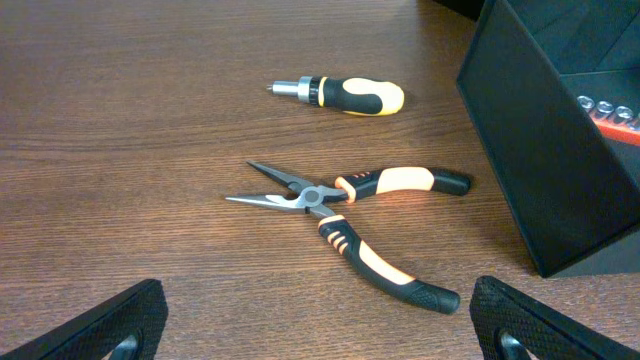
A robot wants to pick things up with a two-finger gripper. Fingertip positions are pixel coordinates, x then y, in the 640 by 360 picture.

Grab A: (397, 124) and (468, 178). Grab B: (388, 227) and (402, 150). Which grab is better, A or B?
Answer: B

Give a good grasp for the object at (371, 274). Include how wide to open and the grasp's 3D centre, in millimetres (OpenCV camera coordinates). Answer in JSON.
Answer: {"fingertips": [[297, 242], [386, 237]], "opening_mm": 58, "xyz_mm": [13, 38, 210]}

